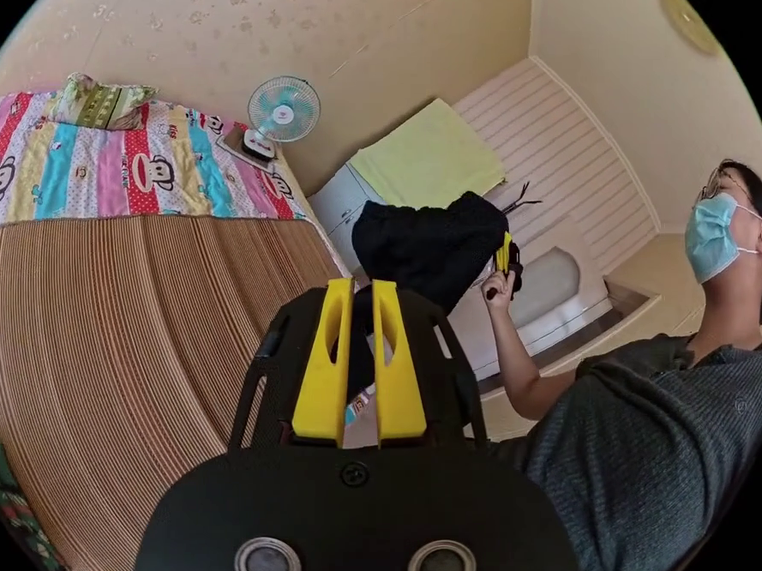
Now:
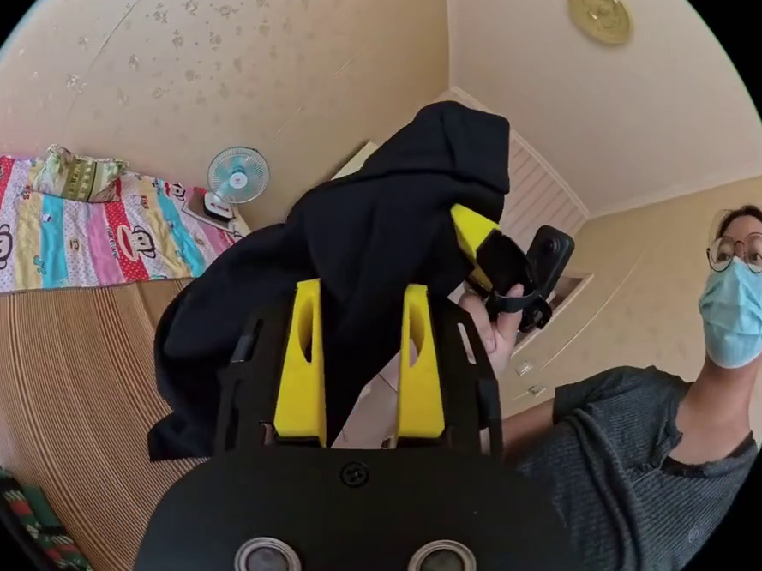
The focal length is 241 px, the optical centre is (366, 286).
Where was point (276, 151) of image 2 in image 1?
[331, 91]
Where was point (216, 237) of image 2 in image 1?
[250, 176]
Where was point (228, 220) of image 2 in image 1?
[268, 160]
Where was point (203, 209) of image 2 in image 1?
[241, 145]
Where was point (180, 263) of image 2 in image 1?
[201, 199]
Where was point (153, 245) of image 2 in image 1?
[173, 176]
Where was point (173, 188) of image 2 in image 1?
[209, 120]
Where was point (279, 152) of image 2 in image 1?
[334, 93]
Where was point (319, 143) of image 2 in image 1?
[381, 90]
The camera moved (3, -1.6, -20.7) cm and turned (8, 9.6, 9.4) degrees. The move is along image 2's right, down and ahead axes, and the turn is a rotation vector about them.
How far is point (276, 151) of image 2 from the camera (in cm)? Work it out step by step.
In image 1: (331, 91)
Lens distortion: too large to triangulate
Estimated depth ≈ 159.7 cm
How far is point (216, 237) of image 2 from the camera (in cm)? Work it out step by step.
In image 1: (250, 176)
Lens distortion: too large to triangulate
Estimated depth ≈ 120.7 cm
